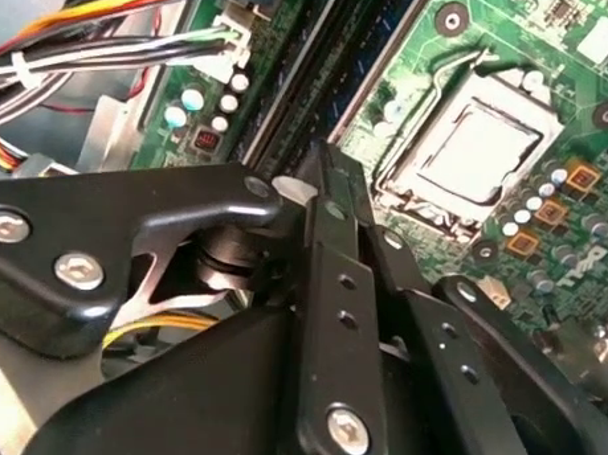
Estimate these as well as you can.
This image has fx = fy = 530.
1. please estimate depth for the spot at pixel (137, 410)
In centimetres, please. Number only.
6.3
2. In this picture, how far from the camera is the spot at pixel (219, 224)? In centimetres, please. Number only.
10.8
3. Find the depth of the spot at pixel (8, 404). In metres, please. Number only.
0.065
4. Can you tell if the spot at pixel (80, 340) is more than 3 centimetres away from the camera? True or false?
true
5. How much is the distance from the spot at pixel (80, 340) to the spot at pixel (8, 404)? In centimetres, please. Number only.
1.1
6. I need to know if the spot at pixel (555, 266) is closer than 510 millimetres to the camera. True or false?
true
